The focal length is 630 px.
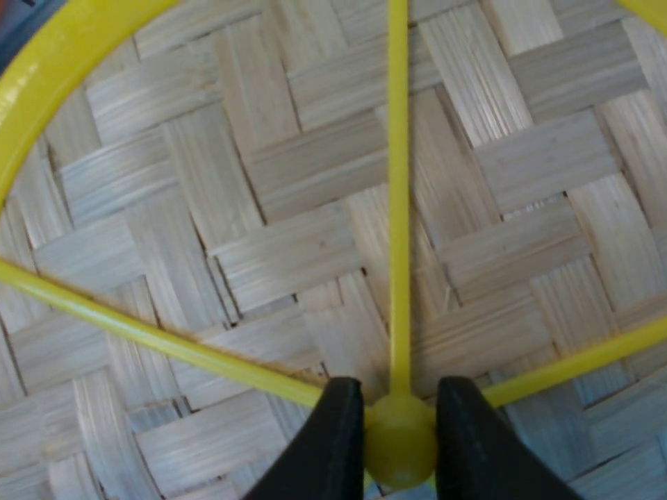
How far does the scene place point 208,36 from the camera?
15.3 centimetres

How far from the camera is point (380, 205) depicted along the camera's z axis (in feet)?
0.47

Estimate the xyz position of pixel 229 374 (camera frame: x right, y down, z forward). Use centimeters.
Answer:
(-2.3, 2.8, 14.1)

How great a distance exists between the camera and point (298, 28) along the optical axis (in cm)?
14.9

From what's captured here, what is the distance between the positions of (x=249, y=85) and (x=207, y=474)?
0.291 feet

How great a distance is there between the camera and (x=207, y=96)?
0.493 feet

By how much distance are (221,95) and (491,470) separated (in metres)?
0.11

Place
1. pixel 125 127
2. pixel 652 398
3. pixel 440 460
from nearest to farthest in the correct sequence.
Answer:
pixel 440 460 → pixel 652 398 → pixel 125 127

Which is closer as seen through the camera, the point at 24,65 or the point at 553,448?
the point at 553,448

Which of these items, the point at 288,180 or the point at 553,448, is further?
the point at 288,180

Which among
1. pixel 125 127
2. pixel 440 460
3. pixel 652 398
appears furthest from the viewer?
pixel 125 127

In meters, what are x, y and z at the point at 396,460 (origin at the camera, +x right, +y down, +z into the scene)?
(0.011, 0.037, 0.110)

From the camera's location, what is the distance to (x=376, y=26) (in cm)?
14.5

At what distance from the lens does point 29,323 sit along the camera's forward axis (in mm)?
148

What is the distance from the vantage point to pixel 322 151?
5.76 inches

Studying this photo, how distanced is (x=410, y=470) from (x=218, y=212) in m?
0.07

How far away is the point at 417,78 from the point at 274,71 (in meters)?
0.03

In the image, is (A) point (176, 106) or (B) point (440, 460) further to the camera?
(A) point (176, 106)

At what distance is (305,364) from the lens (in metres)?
0.14

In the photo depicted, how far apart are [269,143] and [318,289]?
0.117ft

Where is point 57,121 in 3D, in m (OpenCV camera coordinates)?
(-0.065, -0.030, 0.155)

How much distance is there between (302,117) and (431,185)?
0.03 meters

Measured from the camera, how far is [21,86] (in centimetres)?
15.5
